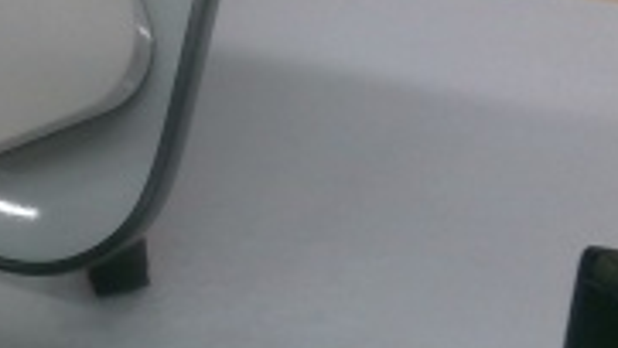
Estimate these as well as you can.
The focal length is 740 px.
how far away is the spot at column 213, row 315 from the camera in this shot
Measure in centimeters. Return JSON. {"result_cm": 18.9}
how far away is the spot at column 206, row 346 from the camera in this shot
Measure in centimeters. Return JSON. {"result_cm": 18.0}
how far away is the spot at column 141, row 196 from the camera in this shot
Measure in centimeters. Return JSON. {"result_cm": 15.5}
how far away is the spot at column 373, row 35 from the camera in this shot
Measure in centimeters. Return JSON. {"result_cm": 32.3}
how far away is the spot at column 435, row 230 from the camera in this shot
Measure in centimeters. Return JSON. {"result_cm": 22.9}
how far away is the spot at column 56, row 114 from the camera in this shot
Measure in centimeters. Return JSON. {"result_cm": 14.5}
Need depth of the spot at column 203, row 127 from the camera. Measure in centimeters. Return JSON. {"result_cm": 25.4}
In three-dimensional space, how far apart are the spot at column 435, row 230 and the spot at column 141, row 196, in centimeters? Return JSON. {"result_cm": 10.3}
